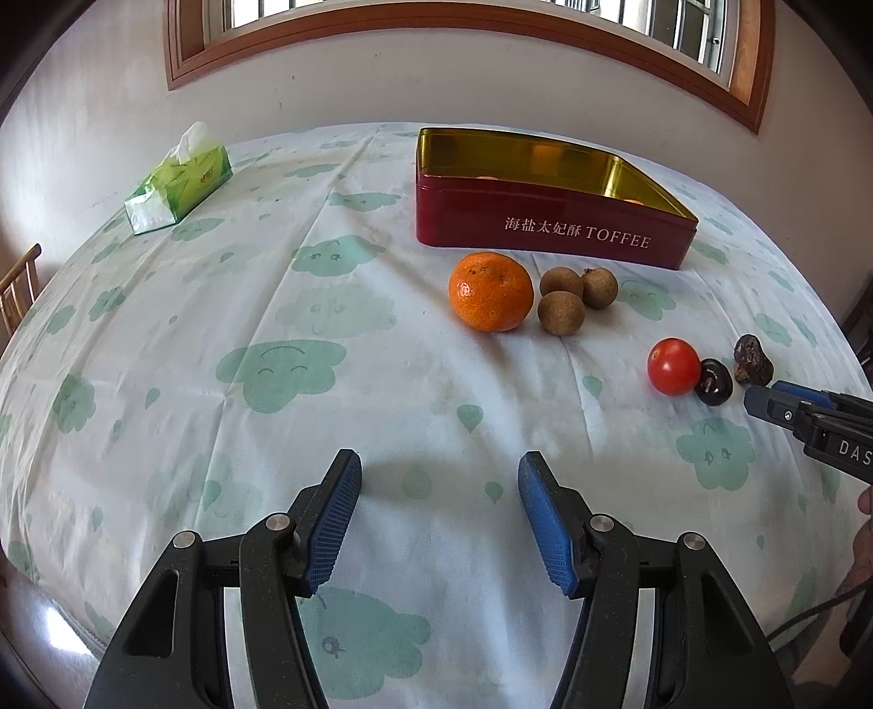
> will need to grip the orange at (489, 286), how wide is it
I need it in millimetres. No need to be exact. Use a full sentence.
The physical width of the orange at (489, 286) comes out to 41 millimeters.
> The green tissue pack vs the orange at (489, 286), which is nearer the lens? Use a full sentence.
From the camera's viewpoint, the closer of the green tissue pack and the orange at (489, 286) is the orange.
> distance camera the dark wrinkled fruit at (713, 390)
I need it in millimetres. No need to be exact. Use a full sentence.
The estimated depth of the dark wrinkled fruit at (713, 390) from the camera is 136 millimeters.
> What is the distance between the green tissue pack at (195, 168) and the dark wrinkled fruit at (713, 390), measured point to point (millimetres)? No need to be exact. Use a full sentence.
The estimated distance from the dark wrinkled fruit at (713, 390) to the green tissue pack at (195, 168) is 525 millimeters.
